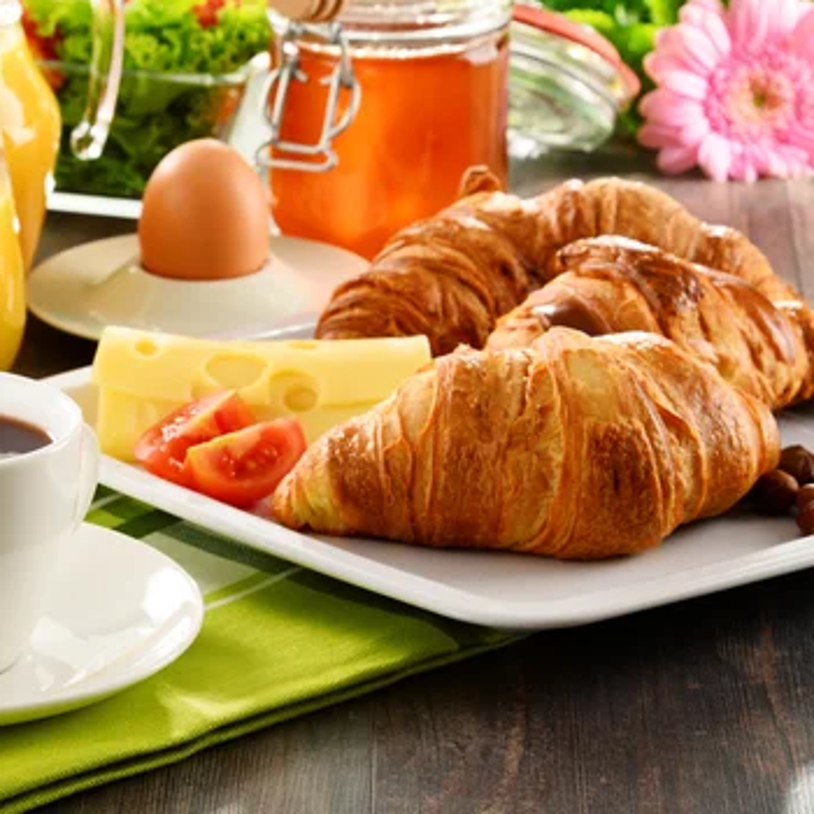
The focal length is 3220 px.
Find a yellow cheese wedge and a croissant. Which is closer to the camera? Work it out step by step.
Yellow cheese wedge: at (243, 370), depth ≈ 96.6 cm
Croissant: at (538, 450), depth ≈ 87.3 cm
Compare the depths: 87.3 < 96.6
Closer: croissant
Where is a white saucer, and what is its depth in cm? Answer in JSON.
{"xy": [52, 677], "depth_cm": 81.9}
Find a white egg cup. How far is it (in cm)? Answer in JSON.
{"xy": [175, 301], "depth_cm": 108.2}
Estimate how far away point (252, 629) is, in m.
0.859
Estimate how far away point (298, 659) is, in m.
0.840
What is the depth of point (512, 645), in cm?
85.9
